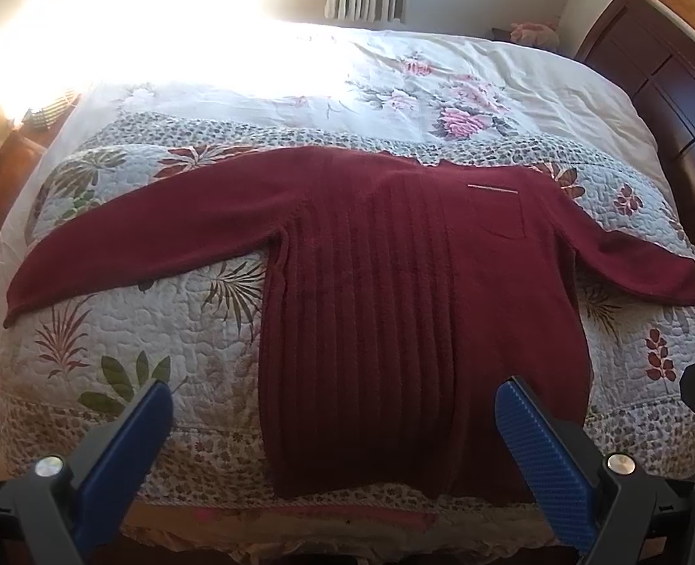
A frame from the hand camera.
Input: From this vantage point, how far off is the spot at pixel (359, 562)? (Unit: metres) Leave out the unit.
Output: 0.826
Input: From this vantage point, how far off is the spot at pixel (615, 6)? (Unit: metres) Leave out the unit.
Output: 1.153
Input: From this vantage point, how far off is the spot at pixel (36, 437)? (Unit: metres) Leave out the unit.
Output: 0.416
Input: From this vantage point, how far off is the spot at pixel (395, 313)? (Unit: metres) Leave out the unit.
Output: 0.466
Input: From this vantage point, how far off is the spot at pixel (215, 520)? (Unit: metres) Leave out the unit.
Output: 0.542
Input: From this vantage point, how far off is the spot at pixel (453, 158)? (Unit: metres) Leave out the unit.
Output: 0.758
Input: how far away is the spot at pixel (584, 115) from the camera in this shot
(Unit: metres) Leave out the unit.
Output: 1.036
